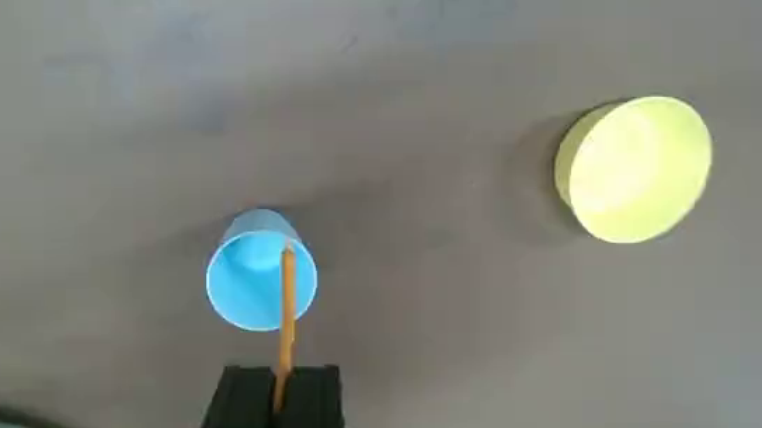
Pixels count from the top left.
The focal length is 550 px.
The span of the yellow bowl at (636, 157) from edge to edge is 12.2cm.
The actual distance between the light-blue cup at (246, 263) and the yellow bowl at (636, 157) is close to 34.5cm.
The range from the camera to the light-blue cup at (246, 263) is 44.6cm.
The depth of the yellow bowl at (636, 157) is 46.4cm.
